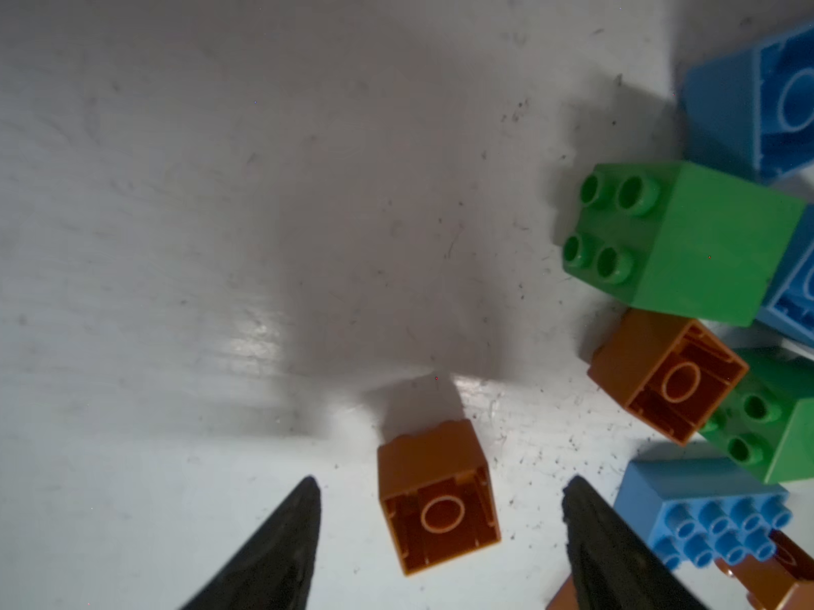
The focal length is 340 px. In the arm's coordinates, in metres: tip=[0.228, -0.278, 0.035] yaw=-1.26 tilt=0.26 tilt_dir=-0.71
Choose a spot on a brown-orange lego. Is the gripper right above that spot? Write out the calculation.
Brown-orange lego: pixel (433, 471)
Where the gripper would land: (432, 476)
Error right in the image ≈ 0.000 m
Error up in the image ≈ 0.001 m
Image right, in the arm's axes = (cos(yaw), sin(yaw)) = (cos(-1.26), sin(-1.26)) = (0.306, -0.952)
Image up, in the arm's axes = (-sin(yaw), cos(yaw)) = (0.952, 0.306)
Move = error right × image right + error up × image up = 0.000 × (0.306, -0.952) + 0.001 × (0.952, 0.306) = (0.001, 0.000) m
New position = tip + move = (0.228, -0.278) + (0.001, 0.000) = (0.229, -0.278) m
Distance to move = √(0.001² + 0.000²) = 0.001 m
Lined up (within 0.02 m)? 0.001 < 0.02, so yes
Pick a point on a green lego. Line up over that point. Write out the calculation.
Green lego: pixel (681, 236)
Where the gripper would land: (432, 476)
Error right in the image ≈ 0.057 m
Error up in the image ≈ 0.065 m
Image right, in the arm's axes = (cos(yaw), sin(yaw)) = (cos(-1.26), sin(-1.26)) = (0.306, -0.952)
Image up, in the arm's axes = (-sin(yaw), cos(yaw)) = (0.952, 0.306)
Move = error right × image right + error up × image up = 0.057 × (0.306, -0.952) + 0.065 × (0.952, 0.306) = (0.079, -0.034) m
New position = tip + move = (0.228, -0.278) + (0.079, -0.034) = (0.307, -0.312) m
Distance to move = √(0.079² + (-0.034)²) = 0.086 m
Lined up already (within 0.02 m)? 0.086 ≥ 0.02, so no
